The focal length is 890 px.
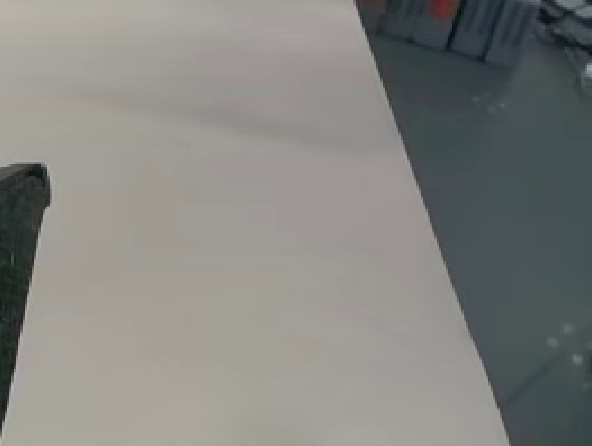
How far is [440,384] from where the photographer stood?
0.702 feet

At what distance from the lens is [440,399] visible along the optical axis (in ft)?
0.69

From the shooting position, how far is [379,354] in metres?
0.22

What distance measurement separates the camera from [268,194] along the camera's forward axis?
0.25m

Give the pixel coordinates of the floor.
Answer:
(548, 170)

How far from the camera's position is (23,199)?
9.6 cm

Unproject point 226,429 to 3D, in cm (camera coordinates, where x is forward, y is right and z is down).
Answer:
(18.9, -1.4, 4.2)

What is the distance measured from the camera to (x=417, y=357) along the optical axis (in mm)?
219

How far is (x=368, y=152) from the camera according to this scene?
0.28m

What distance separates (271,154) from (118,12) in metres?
0.09

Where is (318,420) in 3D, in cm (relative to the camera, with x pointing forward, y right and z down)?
(19.7, 0.5, 4.2)

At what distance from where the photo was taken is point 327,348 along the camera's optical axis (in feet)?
0.70
